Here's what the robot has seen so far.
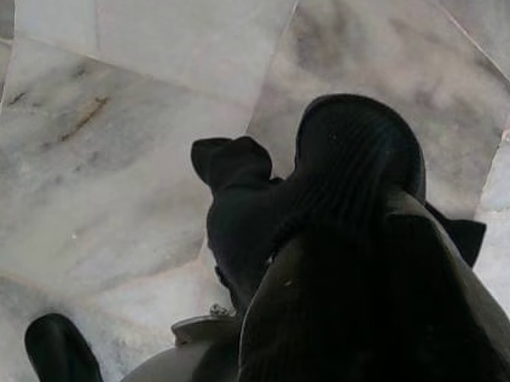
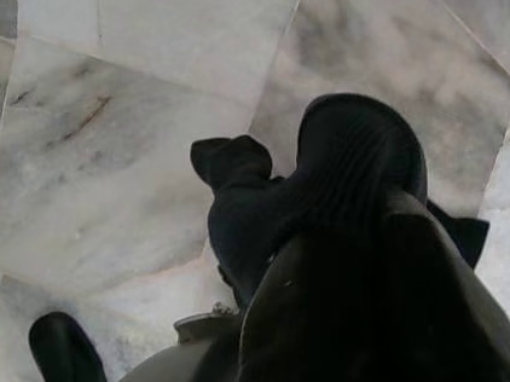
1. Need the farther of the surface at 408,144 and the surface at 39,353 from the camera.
The surface at 39,353.
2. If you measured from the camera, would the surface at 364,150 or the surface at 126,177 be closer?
The surface at 364,150.
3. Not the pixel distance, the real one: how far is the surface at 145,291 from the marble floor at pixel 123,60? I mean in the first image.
30.5 cm.
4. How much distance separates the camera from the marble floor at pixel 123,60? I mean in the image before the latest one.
65.6 cm.
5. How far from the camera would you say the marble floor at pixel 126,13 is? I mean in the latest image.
66.0 cm.
